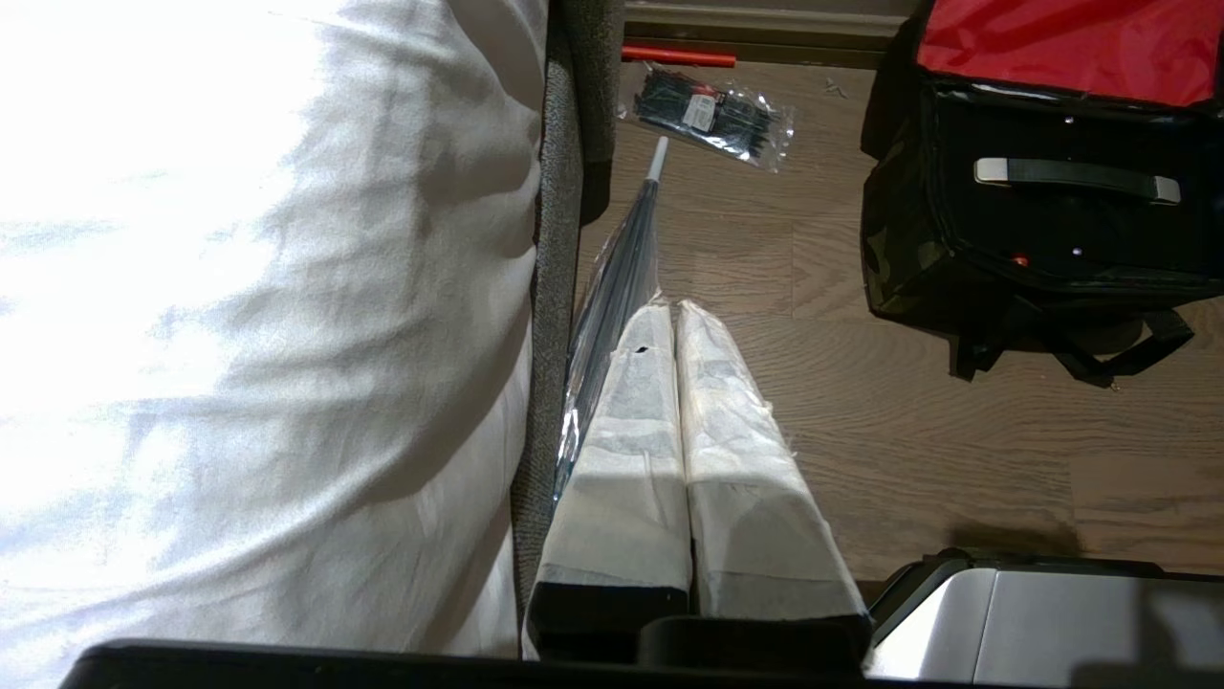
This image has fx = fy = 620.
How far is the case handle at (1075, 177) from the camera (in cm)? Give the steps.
Actual span: about 20.2 cm
Edges: (974, 166), (1179, 189)
Apparent span = sqrt((1179 - 974)^2 + (189 - 166)^2) = 206 px
Depth = focal length * actual span / apparent span = 620 * 20.2 / 206 = 60.8 cm
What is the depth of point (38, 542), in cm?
13.5
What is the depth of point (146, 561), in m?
0.143
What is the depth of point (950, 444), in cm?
70.1
